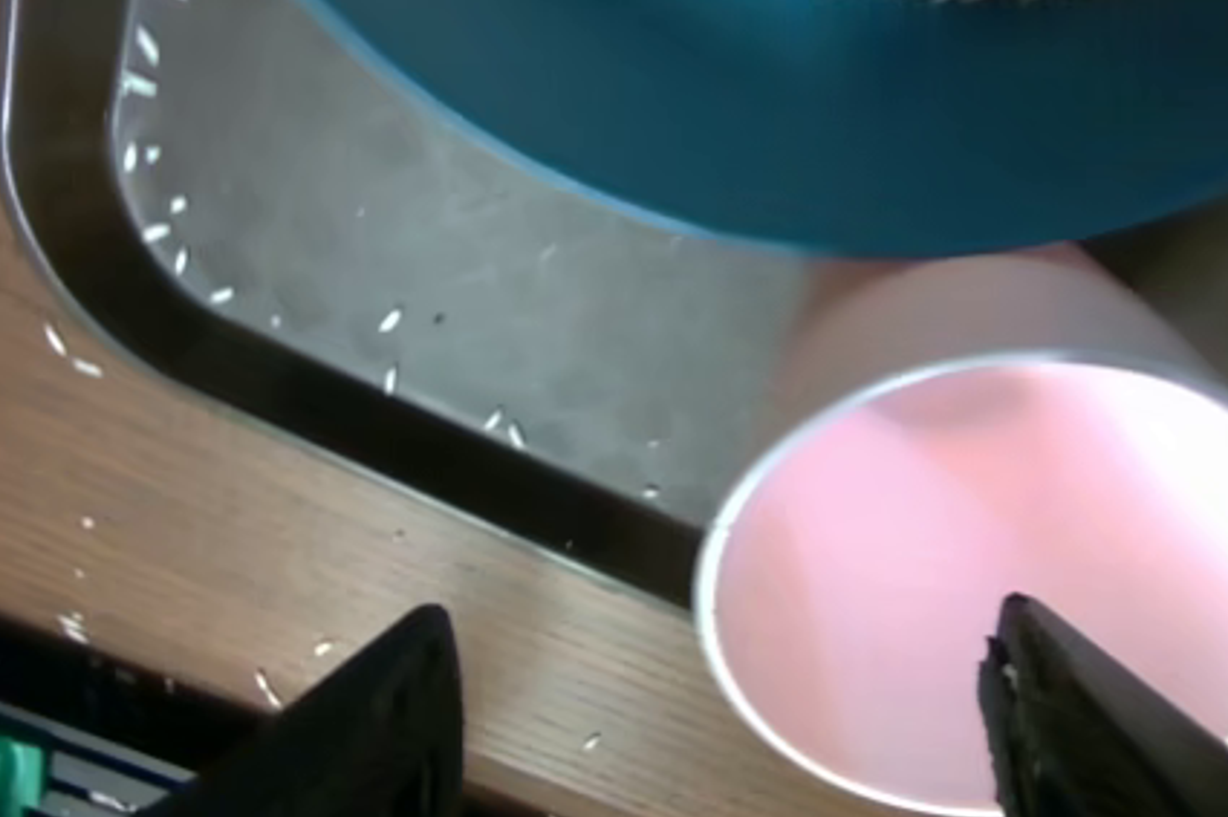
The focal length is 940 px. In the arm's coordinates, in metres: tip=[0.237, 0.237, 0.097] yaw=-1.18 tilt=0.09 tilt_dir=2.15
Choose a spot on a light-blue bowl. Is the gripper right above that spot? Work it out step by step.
Light-blue bowl: pixel (862, 122)
Spot straight below the gripper: (725, 539)
Gap right in the image ≈ 0.018 m
Gap up in the image ≈ 0.038 m
Image right, in the arm's axes = (cos(yaw), sin(yaw)) = (cos(-1.18), sin(-1.18)) = (0.381, -0.925)
Image up, in the arm's axes = (-sin(yaw), cos(yaw)) = (0.925, 0.381)
Move = gap right × image right + gap up × image up = 0.018 × (0.381, -0.925) + 0.038 × (0.925, 0.381) = (0.042, -0.002) m
Goal = tip + move = (0.237, 0.237) + (0.042, -0.002) = (0.279, 0.235) m
Length of the move = √(0.042² + (-0.002)²) = 0.042 m
Lined up (within 0.02 m)? 0.042 ≥ 0.02, so no
